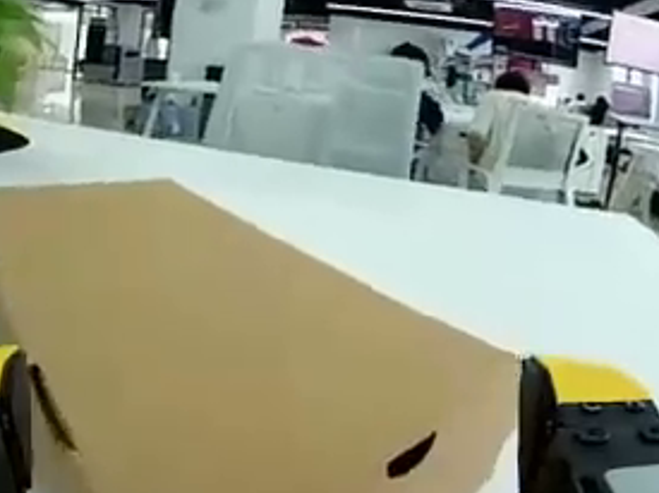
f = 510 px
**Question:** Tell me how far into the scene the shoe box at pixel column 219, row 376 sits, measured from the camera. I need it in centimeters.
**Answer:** 15.5 centimeters

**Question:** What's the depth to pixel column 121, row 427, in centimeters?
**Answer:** 12.1 centimeters

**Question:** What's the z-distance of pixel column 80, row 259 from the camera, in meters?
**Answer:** 0.214 meters

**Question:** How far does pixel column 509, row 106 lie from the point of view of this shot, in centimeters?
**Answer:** 216.7 centimeters

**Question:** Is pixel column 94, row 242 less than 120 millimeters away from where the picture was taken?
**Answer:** no

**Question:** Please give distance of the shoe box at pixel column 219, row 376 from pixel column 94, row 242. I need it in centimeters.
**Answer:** 12.3 centimeters

